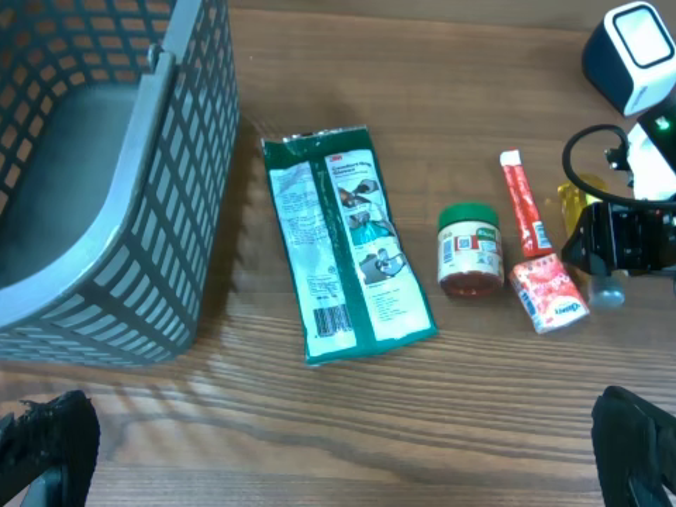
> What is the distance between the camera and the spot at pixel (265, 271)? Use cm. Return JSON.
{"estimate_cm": 51.8}
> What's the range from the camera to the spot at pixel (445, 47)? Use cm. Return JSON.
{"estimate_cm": 68.2}
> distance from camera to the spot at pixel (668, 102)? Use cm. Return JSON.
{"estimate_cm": 30.8}
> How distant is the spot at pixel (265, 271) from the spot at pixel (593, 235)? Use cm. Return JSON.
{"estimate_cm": 33.5}
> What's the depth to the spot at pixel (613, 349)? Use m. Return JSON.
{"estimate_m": 0.472}
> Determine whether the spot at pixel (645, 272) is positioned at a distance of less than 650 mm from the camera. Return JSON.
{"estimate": true}
